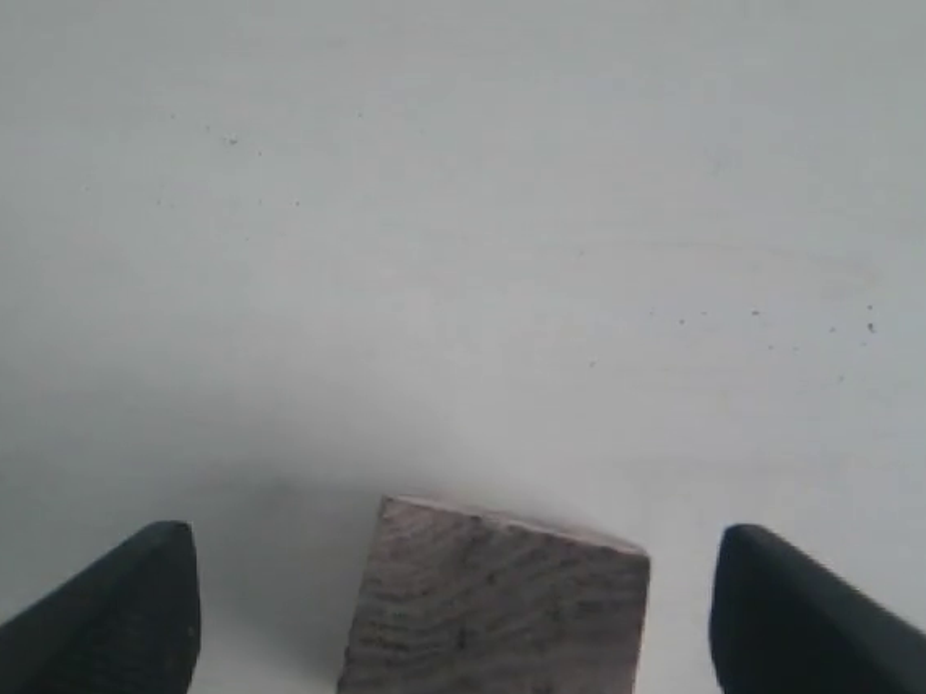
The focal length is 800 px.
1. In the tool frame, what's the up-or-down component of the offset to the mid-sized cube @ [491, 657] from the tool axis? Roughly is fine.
2cm down.
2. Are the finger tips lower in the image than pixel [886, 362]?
Yes.
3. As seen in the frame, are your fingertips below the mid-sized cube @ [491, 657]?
No.
